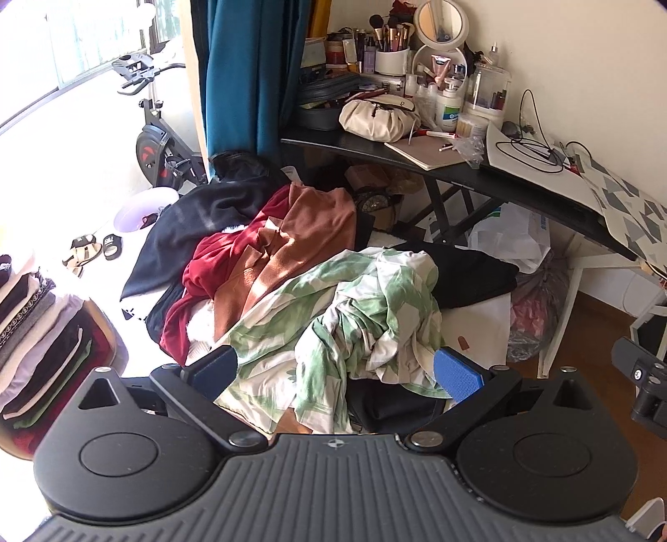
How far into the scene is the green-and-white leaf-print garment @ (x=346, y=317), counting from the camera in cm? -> 59.1
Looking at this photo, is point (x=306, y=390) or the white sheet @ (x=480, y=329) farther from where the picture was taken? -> white sheet @ (x=480, y=329)
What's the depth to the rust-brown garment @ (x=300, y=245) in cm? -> 70.0
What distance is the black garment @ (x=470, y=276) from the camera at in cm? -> 79.4
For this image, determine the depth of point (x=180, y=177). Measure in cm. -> 157.6
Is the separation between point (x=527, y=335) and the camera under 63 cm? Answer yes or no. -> No.
